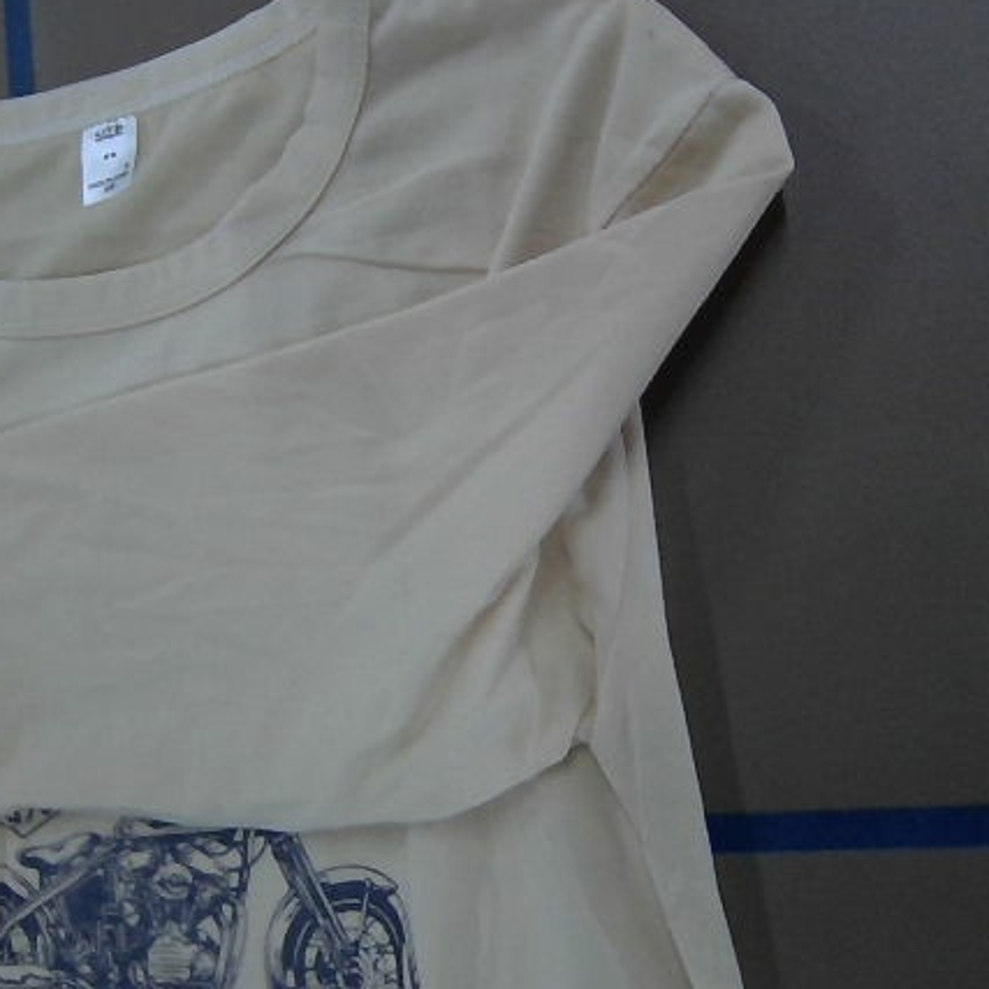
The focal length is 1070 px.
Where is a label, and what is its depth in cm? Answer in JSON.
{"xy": [110, 144], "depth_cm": 33.1}
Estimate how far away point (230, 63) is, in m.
0.321
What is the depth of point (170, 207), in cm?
32.5
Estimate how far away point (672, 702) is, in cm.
26.4
